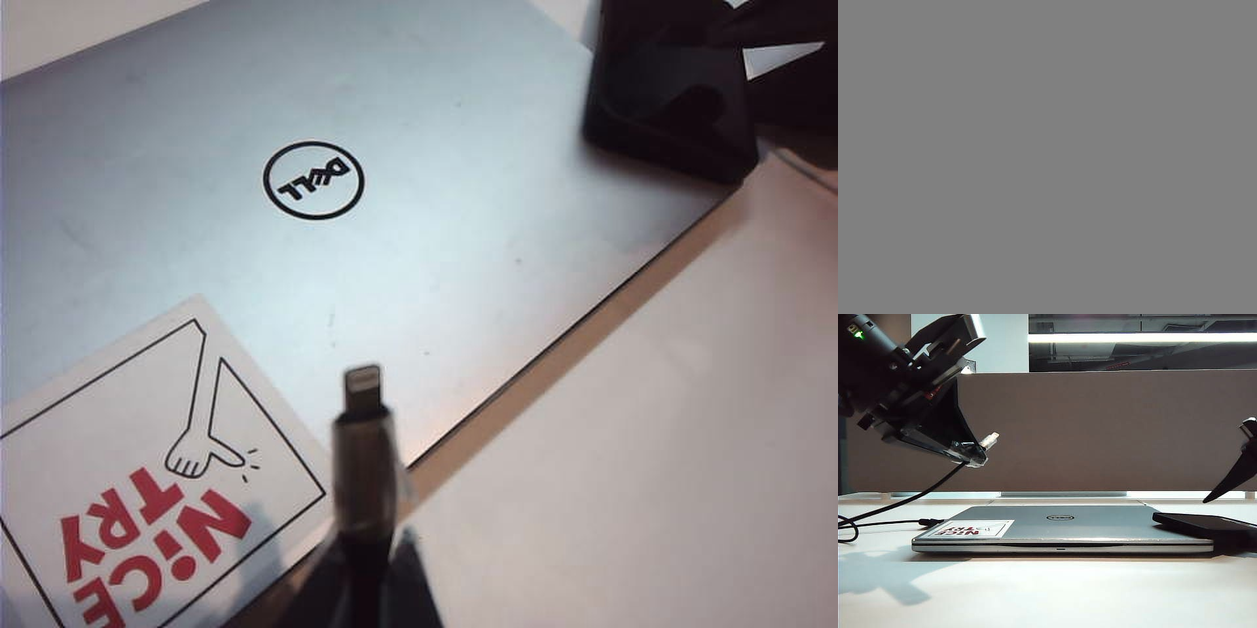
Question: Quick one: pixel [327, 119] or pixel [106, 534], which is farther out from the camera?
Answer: pixel [327, 119]

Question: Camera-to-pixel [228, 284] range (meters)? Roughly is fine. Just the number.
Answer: 0.22

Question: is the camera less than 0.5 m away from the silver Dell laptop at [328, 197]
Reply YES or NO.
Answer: YES

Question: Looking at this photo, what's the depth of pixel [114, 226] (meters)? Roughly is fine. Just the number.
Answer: 0.22

